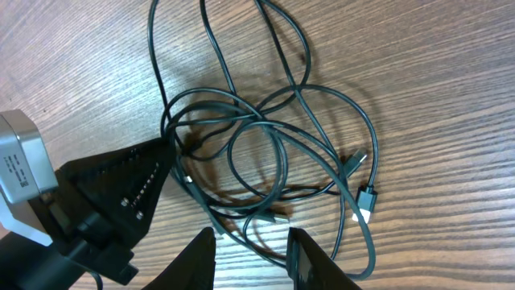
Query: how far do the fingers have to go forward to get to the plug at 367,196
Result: The approach depth from the fingertips to the plug at 367,196 is about 9.6cm.
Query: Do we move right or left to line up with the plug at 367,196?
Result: To bring the tool in line with the plug at 367,196, nudge it right.
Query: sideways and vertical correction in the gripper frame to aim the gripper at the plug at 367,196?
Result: The in-plane displacement from the gripper axis to the plug at 367,196 amounts to 8.7cm to the right and 4.9cm down.
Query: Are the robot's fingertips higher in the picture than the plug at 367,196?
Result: No.
